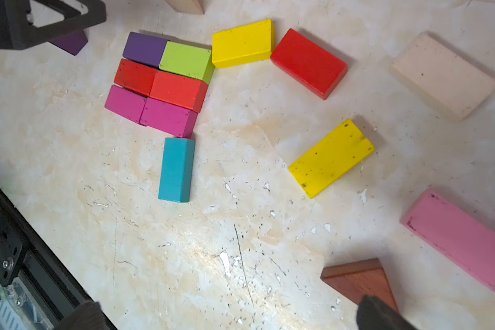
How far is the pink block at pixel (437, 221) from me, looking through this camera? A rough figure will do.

18 cm

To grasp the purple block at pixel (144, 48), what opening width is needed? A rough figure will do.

3 cm

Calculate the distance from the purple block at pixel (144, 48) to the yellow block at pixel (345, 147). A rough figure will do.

24 cm

